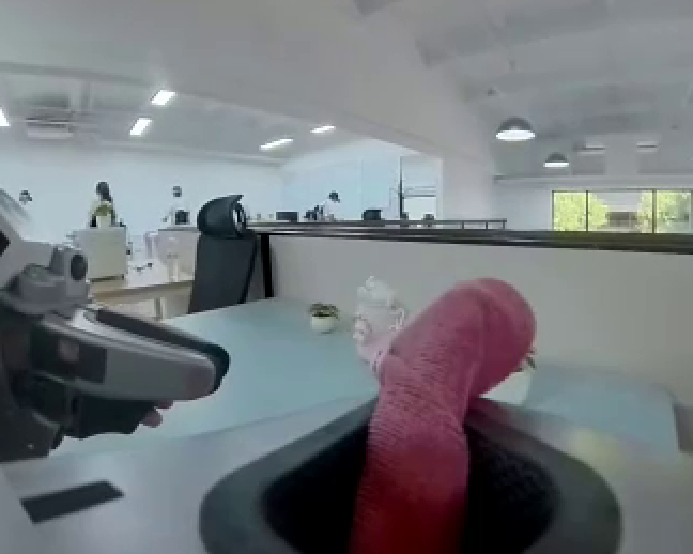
- Which is at less depth: pixel (437, 242) or pixel (212, 35)?
- Pixel (437, 242)
- Give me the range from the camera to pixel (570, 294).
- 52.7 cm
- Judge whether pixel (330, 208) lies more than 800 cm away from the camera.
- No
- Pixel (336, 426) is less than 5 cm from camera, true?
- No
- depth from camera for pixel (574, 326)
- 52.7 cm
- Length of the straight line joining pixel (570, 294) and pixel (437, 242)?
- 32.4 cm
